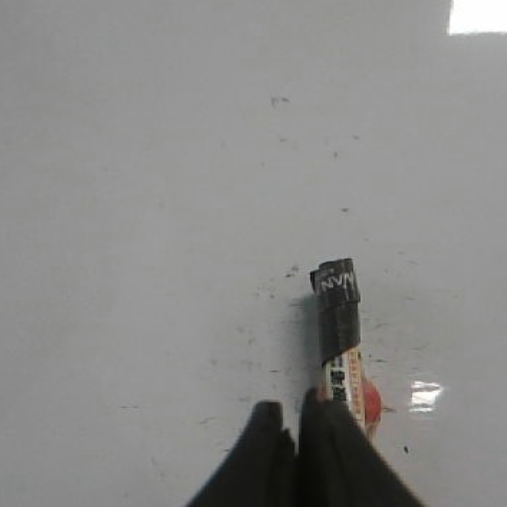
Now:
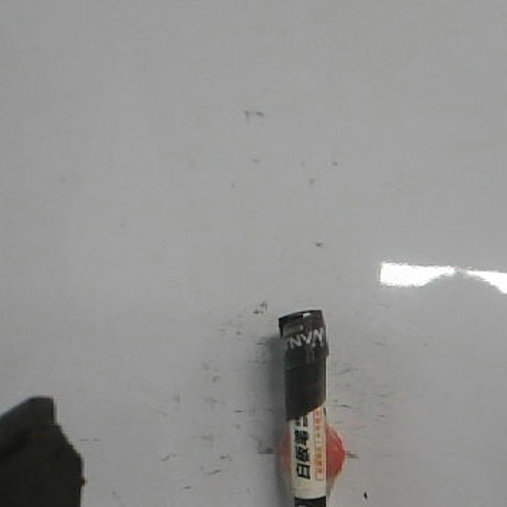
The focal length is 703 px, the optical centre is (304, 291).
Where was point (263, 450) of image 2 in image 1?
[301, 408]
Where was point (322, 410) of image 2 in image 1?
[357, 352]
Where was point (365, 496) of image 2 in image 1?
[406, 450]
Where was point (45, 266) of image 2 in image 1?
[89, 245]
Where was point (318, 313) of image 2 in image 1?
[348, 260]
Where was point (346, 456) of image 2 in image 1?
[384, 409]
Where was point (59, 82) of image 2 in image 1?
[105, 85]
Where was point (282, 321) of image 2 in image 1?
[313, 273]
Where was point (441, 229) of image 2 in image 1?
[461, 188]
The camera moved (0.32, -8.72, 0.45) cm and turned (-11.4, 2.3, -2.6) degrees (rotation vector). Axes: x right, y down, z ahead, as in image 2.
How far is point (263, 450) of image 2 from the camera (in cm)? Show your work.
Match in image 1: (301, 408)
Lens distortion: small
With the camera's turn undone = (301, 408) rotated by (11.4, -2.3, 2.6) degrees = (271, 266)
Disparity in y = 266 - 450 = -184 px
Pixels from centre = 266 - 291 = -25 px
Depth = (focal length · move down - pixels from centre · move ahead) / disparity = (703 · (-8.72) - (-25) · 0.45) / (-184) = (-6130.16 - (-11.25)) / (-184) = -6118.91 / (-184) = 33.3 cm
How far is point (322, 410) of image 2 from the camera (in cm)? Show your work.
Match in image 1: (357, 352)
Lens distortion: small
With the camera's turn undone = (357, 352) rotated by (11.4, -2.3, 2.6) degrees = (329, 213)
Disparity in y = 213 - 410 = -197 px
Pixels from centre = 213 - 291 = -78 px
Depth = (focal length · move down - pixels from centre · move ahead) / disparity = (703 · (-8.72) - (-78) · 0.45) / (-197) = (-6130.16 - (-35.1)) / (-197) = -6095.06 / (-197) = 30.9 cm
